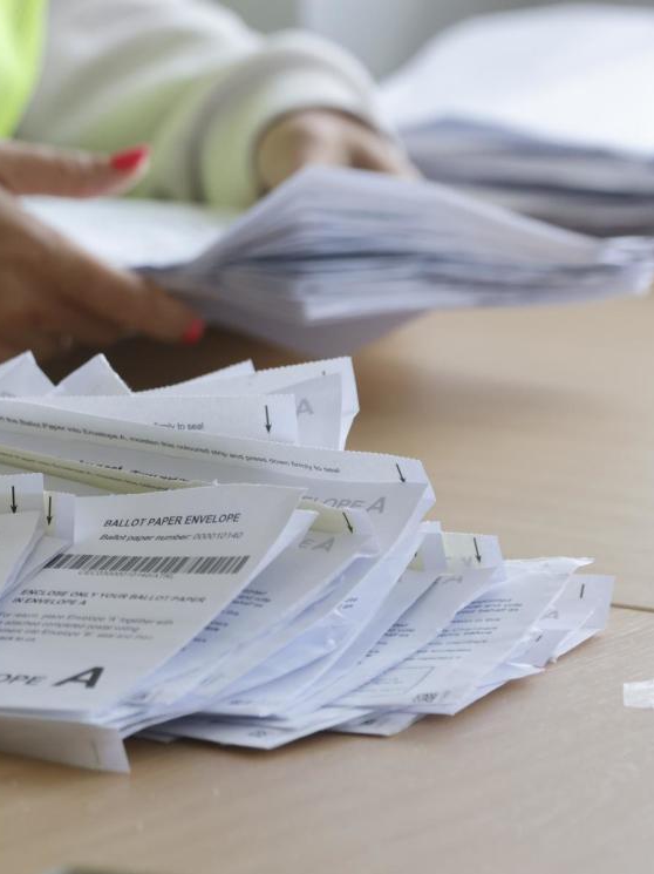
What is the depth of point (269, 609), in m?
1.34
